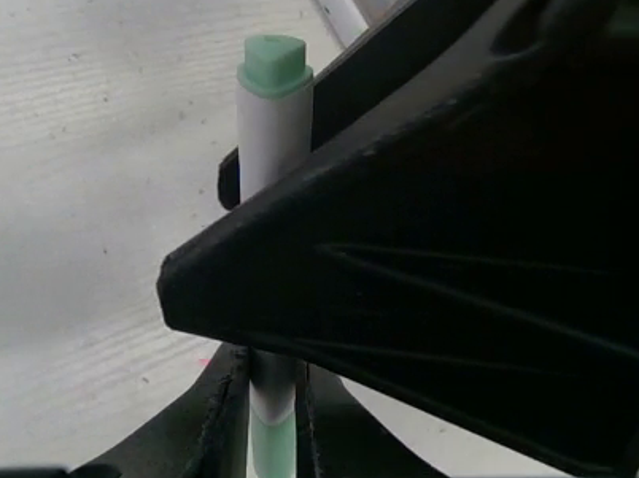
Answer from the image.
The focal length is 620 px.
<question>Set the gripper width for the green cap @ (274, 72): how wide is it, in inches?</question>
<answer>0.4 inches</answer>
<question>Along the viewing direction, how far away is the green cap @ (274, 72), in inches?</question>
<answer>3.8 inches</answer>
